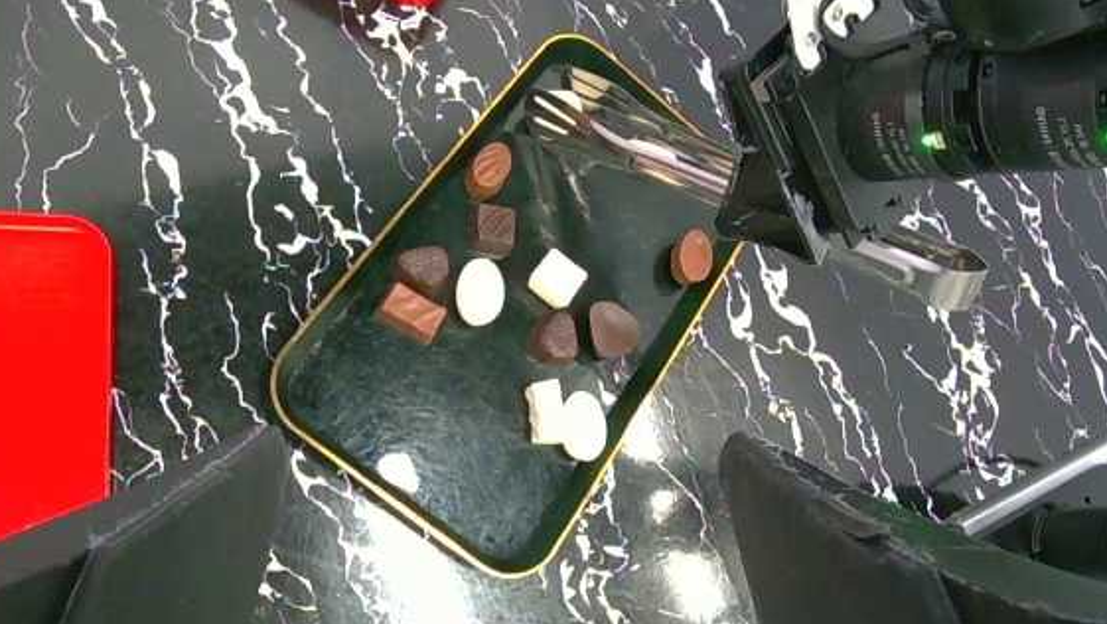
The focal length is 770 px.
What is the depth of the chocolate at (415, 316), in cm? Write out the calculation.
Actual size ≈ 3.4 cm
Edge pixels: (385, 298), (438, 329)
Apparent size = √((438 - 385)² + (329 - 298)²) = 61 px
Depth = focal length × actual size / apparent size = 770 × 3.4 / 61 = 42.9 cm
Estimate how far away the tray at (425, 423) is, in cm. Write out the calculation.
Actual size ≈ 18.2 cm
Edge pixels: (405, 204), (642, 402)
Apparent size = √((642 - 405)² + (402 - 204)²) = 309 px
Depth = focal length × actual size / apparent size = 770 × 18.2 / 309 = 45.4 cm
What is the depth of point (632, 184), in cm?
51.1
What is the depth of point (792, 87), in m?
0.302
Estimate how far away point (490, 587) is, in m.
0.429
